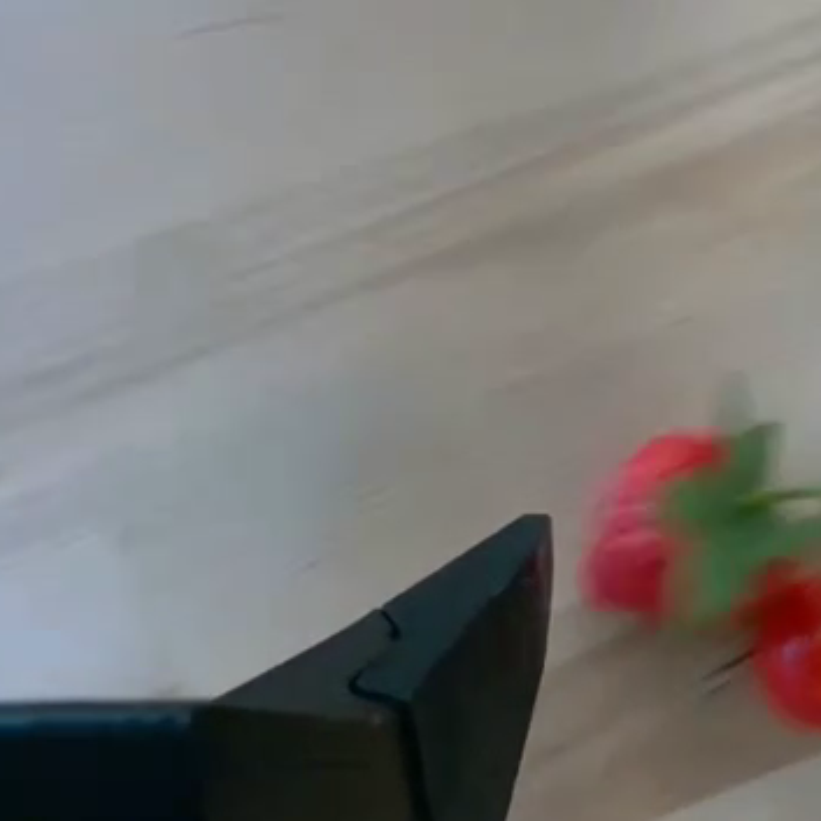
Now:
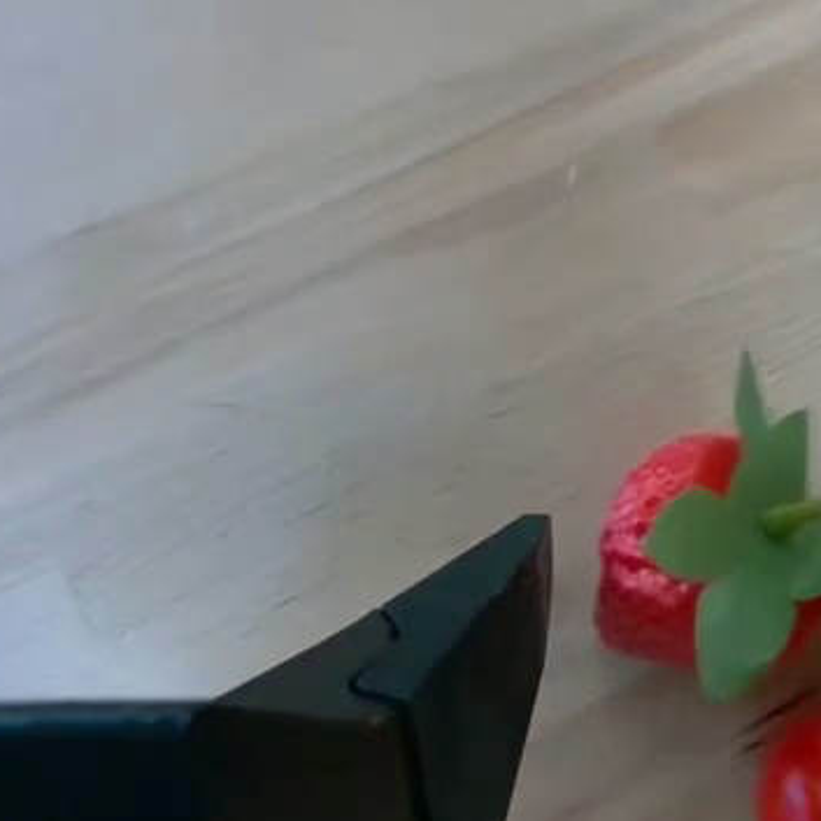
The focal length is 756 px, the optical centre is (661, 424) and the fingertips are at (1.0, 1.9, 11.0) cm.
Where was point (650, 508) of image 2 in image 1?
[637, 490]
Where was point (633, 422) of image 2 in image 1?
[622, 418]
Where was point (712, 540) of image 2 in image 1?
[690, 513]
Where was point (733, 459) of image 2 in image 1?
[712, 456]
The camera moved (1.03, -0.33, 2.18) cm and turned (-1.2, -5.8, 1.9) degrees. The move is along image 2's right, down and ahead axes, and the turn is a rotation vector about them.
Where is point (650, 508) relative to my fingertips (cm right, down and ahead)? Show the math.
Match in image 1: (637, 490)
Lens distortion: small
With the camera's turn undone = (637, 490) rotated by (1.2, 5.8, -1.9) degrees = (716, 474)
Disparity in x = 716 - 650 = 66 px
Pixels from centre = 716 - 661 = 55 px
Depth = (focal length × move right - pixels from centre × move ahead) / disparity = (756 × 1.03 - 55 × 2.18) / 66 = (778.68 - 119.9) / 66 = 658.78 / 66 = 10.0 cm
Right of the camera = (x - centre x) × depth / focal length = (650 - 661) × 10.0 / 756 = -0.1 cm
Down from the camera = (y - centre y) × depth / focal length = (508 - 424) × 10.0 / 756 = 1.1 cm
Offset = (right, down, depth) - fingertips = (-0.1, 1.1, 10.0) - (1.0, 1.9, 11.0) = (-1.1, -0.8, -1.0) cm
Is that point where the fingertips would close? maybe
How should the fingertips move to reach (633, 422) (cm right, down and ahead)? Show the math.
Match in image 1: (622, 418)
Lens distortion: small
With the camera's turn undone = (622, 418) rotated by (1.2, 5.8, -1.9) degrees = (698, 402)
Disparity in x = 698 - 633 = 65 px
Pixels from centre = 698 - 661 = 37 px
Depth = (focal length × move right - pixels from centre × move ahead) / disparity = (756 × 1.03 - 37 × 2.18) / 65 = (778.68 - 80.66) / 65 = 698.02 / 65 = 10.7 cm
Right of the camera = (x - centre x) × depth / focal length = (633 - 661) × 10.7 / 756 = -0.4 cm
Down from the camera = (y - centre y) × depth / focal length = (422 - 424) × 10.7 / 756 = 0.0 cm
Offset = (right, down, depth) - fingertips = (-0.4, 0.0, 10.7) - (1.0, 1.9, 11.0) = (-1.4, -1.9, -0.3) cm
Is that point where the fingertips would close? no
